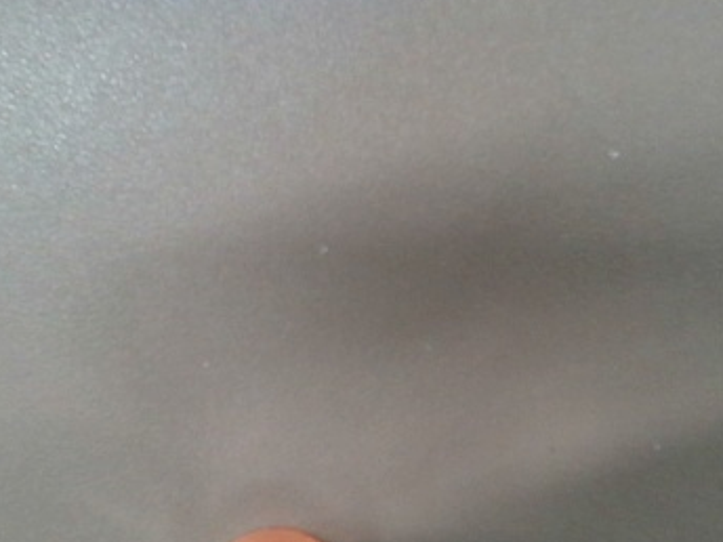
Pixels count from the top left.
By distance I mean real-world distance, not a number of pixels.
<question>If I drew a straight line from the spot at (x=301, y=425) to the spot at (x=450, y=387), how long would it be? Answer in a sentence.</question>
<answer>It's about 1.1 inches.</answer>
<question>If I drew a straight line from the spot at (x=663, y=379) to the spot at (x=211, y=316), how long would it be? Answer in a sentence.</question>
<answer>It's about 3.2 inches.</answer>
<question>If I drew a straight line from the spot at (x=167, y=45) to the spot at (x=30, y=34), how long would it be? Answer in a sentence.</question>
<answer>It's about 0.9 inches.</answer>
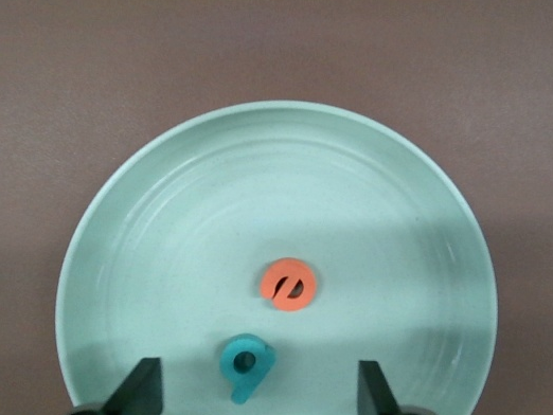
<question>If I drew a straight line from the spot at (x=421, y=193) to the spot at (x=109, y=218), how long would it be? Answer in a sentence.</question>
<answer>It's about 5.6 inches.</answer>
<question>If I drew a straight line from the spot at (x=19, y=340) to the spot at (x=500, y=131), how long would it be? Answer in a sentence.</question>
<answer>It's about 10.4 inches.</answer>
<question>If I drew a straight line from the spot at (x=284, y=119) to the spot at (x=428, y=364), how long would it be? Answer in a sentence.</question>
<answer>It's about 5.5 inches.</answer>
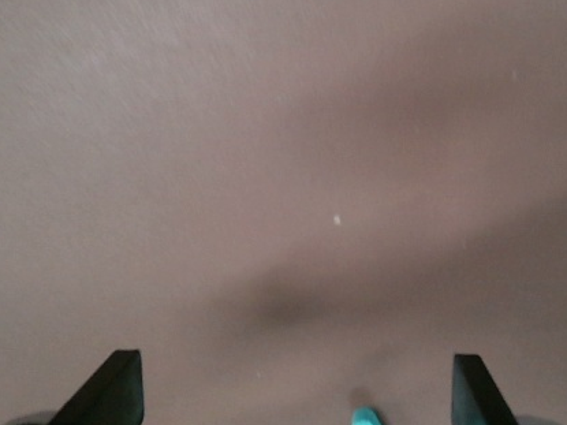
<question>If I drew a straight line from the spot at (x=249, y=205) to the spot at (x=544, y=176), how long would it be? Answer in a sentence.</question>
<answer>It's about 3.9 inches.</answer>
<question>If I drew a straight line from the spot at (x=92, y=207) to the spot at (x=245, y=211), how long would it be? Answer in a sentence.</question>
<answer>It's about 2.2 inches.</answer>
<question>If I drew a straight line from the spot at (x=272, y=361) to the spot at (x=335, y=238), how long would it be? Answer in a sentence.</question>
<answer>It's about 2.1 inches.</answer>
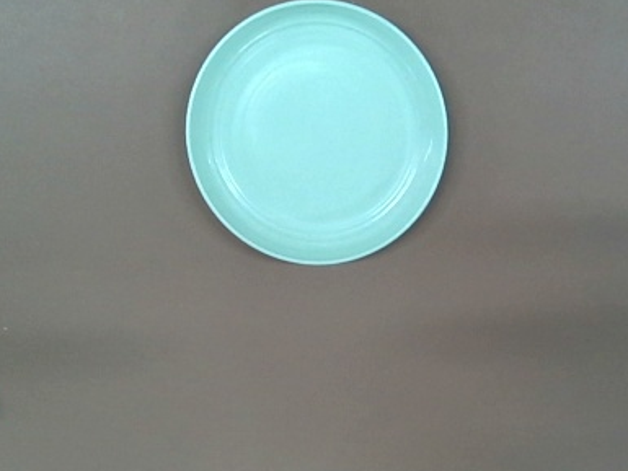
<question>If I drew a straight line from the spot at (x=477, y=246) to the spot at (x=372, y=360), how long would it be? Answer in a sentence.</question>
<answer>It's about 5.3 inches.</answer>
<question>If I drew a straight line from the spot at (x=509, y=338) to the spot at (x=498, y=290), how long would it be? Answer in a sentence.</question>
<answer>It's about 1.8 inches.</answer>
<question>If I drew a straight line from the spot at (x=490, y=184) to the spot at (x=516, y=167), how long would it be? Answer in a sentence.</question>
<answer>It's about 1.0 inches.</answer>
